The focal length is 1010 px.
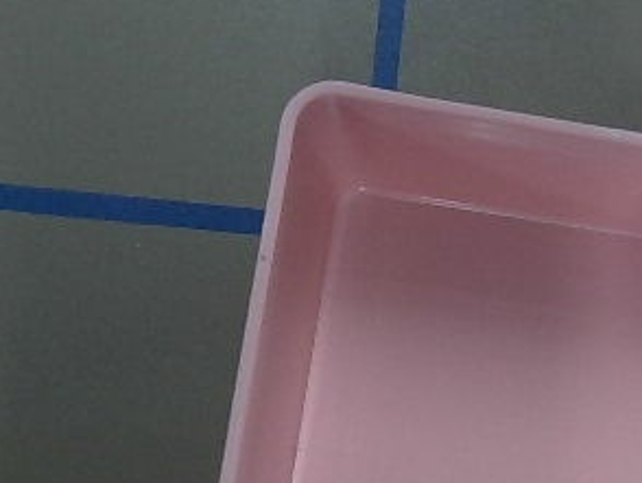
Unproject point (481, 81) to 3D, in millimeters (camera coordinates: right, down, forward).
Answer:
(64, -64, 403)

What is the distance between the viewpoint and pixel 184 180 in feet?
1.331

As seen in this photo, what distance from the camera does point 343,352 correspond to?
1.272ft

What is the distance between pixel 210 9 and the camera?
1.362 ft

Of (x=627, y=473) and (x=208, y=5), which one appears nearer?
(x=627, y=473)

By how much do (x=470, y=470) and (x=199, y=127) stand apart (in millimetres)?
169

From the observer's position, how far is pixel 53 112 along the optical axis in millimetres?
413

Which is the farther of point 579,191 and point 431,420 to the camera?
point 431,420

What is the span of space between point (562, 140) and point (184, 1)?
18.0cm

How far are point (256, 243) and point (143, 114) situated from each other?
6.7 centimetres

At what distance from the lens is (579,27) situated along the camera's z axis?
0.404m

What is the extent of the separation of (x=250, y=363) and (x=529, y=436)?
138mm

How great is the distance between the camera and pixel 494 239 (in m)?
0.390

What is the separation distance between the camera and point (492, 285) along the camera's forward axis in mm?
387

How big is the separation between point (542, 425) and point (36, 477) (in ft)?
0.629

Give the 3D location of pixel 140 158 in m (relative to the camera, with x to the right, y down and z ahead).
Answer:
(-0.068, -0.032, 0.408)

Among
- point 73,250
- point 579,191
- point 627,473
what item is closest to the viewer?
point 579,191

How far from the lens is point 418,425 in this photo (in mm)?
382

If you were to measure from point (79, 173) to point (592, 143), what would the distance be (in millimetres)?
204

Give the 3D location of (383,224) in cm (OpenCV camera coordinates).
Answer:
(2.4, -0.7, 39.4)

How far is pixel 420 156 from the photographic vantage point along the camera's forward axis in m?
0.345

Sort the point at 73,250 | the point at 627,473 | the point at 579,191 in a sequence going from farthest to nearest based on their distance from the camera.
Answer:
the point at 73,250 > the point at 627,473 > the point at 579,191
